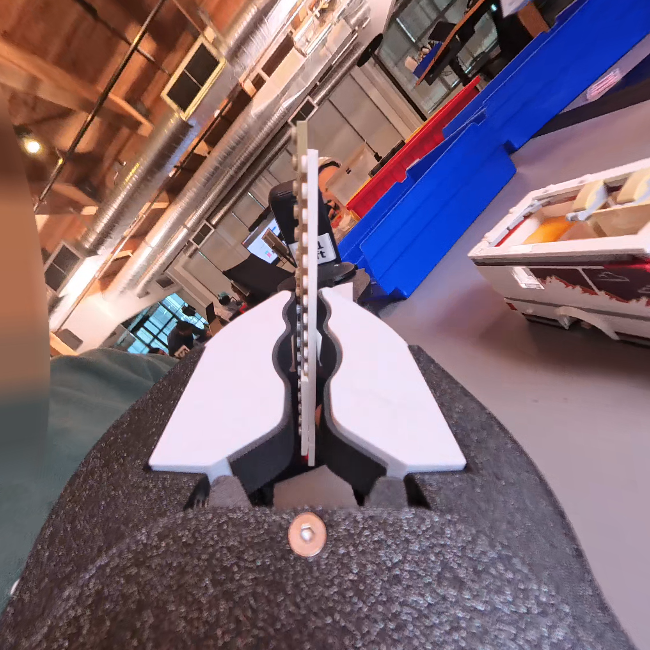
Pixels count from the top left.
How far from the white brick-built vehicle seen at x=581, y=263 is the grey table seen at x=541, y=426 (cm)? 8.7
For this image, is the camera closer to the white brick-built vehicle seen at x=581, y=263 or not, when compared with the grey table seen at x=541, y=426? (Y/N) Y
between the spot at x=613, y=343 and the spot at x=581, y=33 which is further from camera spot at x=581, y=33
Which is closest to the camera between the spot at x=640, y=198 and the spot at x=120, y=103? spot at x=640, y=198
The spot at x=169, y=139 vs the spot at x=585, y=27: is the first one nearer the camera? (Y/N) N
